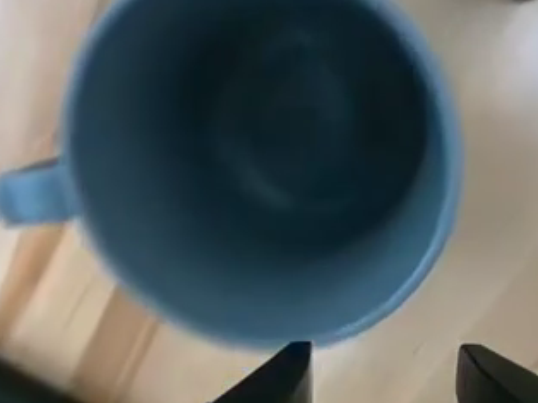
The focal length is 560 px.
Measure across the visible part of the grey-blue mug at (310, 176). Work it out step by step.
Physical size ≈ 8.2 cm
Edges: (86, 42), (439, 253)
Size in pixels = sqrt((439 - 86)^2 + (253 - 42)^2) = 411 px
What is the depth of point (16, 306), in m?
0.25
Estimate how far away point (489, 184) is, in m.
0.20
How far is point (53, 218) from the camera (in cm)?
13.4
